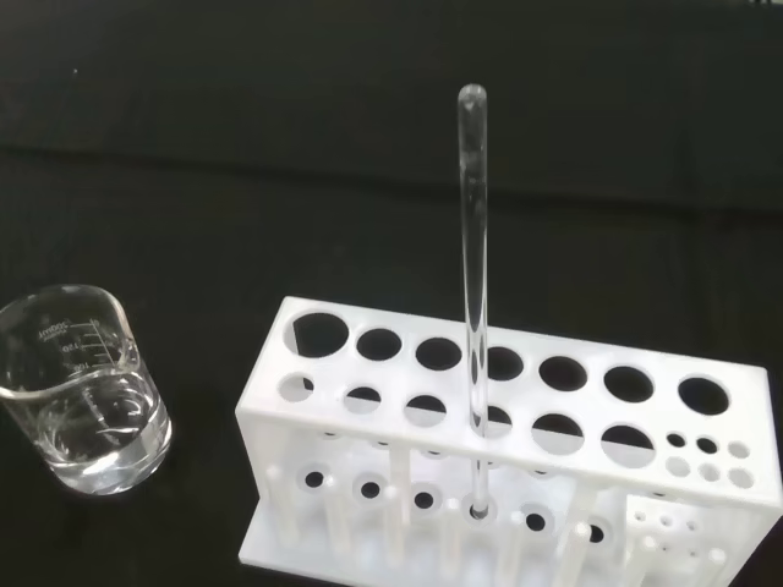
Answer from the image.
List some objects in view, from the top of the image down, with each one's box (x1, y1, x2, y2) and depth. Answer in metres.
glass stirring rod: [458, 84, 489, 520], 0.205 m
glass beaker: [0, 285, 171, 494], 0.395 m
white test tube rack: [236, 298, 783, 587], 0.303 m

